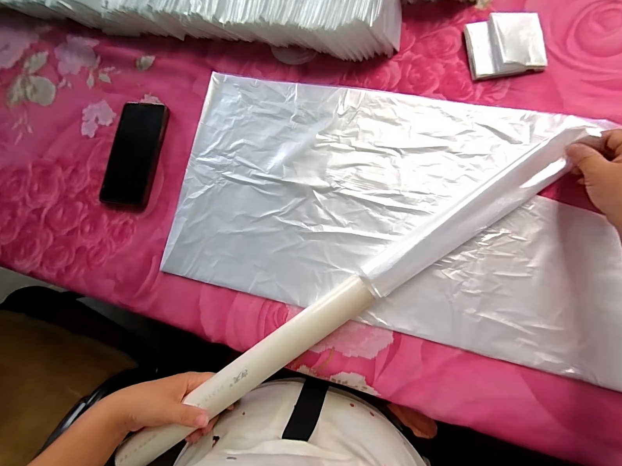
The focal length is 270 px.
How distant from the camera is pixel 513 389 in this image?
29.9 cm

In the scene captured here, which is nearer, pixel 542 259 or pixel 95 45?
pixel 542 259

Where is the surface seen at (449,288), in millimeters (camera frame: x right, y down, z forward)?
(167, 67, 323)

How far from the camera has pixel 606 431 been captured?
28.2 cm

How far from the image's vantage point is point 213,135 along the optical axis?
1.303ft

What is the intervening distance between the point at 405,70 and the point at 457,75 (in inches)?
2.67

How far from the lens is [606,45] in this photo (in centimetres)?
34.0

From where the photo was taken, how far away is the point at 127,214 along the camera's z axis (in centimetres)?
39.9

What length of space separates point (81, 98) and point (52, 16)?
152mm

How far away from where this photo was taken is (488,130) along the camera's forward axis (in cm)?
34.1

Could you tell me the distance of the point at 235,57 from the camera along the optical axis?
413mm

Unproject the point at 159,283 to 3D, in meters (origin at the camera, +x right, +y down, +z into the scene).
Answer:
(-0.212, 0.070, 0.376)

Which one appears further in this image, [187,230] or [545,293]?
[187,230]

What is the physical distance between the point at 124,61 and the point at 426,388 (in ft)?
2.102

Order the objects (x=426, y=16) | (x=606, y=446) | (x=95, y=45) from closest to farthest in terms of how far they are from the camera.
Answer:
(x=606, y=446)
(x=426, y=16)
(x=95, y=45)

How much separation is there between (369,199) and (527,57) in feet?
0.867

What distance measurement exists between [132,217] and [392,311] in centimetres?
38.9

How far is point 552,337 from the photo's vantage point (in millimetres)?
299

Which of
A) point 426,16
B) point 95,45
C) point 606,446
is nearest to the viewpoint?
point 606,446

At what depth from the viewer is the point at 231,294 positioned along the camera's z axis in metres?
0.362

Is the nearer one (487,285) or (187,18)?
(487,285)

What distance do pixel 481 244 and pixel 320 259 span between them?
0.646ft

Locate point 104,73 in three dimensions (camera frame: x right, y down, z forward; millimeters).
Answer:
(-335, -258, 435)
